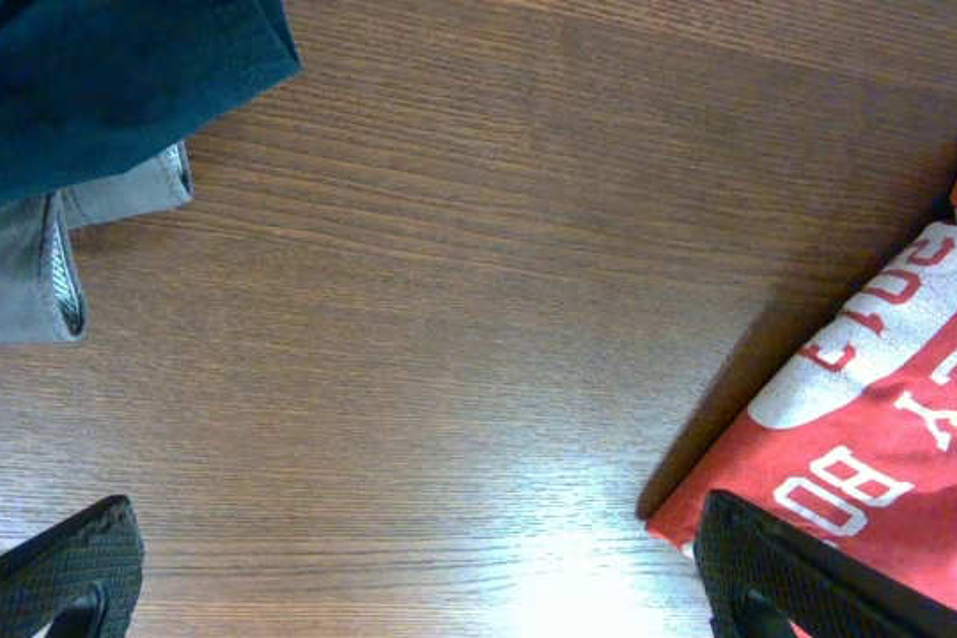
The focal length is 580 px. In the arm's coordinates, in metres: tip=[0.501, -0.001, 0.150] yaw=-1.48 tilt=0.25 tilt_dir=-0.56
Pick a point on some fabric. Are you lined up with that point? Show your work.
Fabric: pixel (25, 94)
Spot straight below the gripper: (363, 306)
Offset right in the picture ≈ -0.092 m
Offset up in the picture ≈ 0.076 m
Picture right, in the arm's axes = (cos(yaw), sin(yaw)) = (cos(-1.48), sin(-1.48)) = (0.091, -0.996)
Picture up, in the arm's axes = (-sin(yaw), cos(yaw)) = (0.996, 0.091)
Move = offset right * picture right + offset up * picture up = -0.092 * (0.091, -0.996) + 0.076 * (0.996, 0.091) = (0.067, 0.099) m
Target = tip + move = (0.501, -0.001) + (0.067, 0.099) = (0.568, 0.098) m
Distance to move = sqrt(0.067^2 + 0.099^2) = 0.120 m
Lined up (within 0.02 m)? 0.120 >= 0.02, so no
